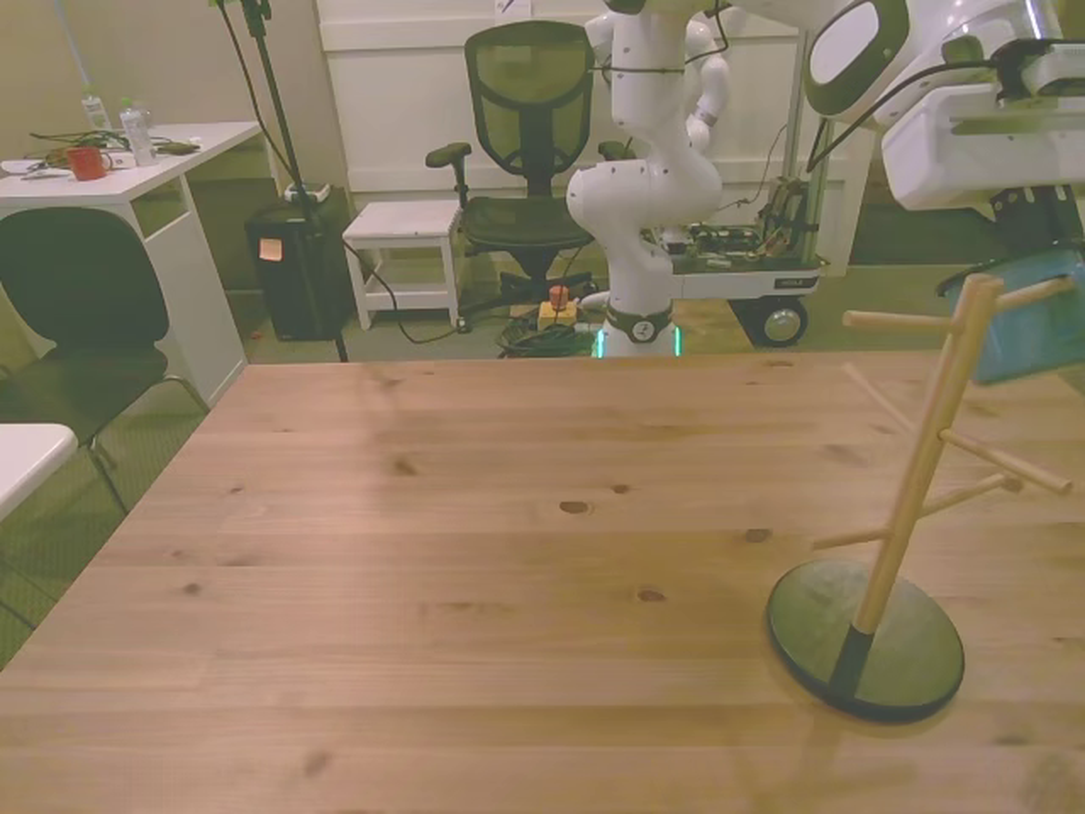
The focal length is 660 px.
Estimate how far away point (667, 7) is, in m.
0.86
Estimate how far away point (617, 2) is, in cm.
83.8
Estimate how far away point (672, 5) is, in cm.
85.3
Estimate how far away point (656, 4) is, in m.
0.85
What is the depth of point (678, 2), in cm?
84.9
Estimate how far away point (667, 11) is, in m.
0.86
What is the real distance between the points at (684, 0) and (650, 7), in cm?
4.4
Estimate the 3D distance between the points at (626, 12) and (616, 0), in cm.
2.6
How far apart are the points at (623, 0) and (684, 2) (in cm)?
8.3
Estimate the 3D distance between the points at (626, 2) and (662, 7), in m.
0.05
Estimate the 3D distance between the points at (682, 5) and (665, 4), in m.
0.03
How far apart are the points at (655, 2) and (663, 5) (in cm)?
1.5
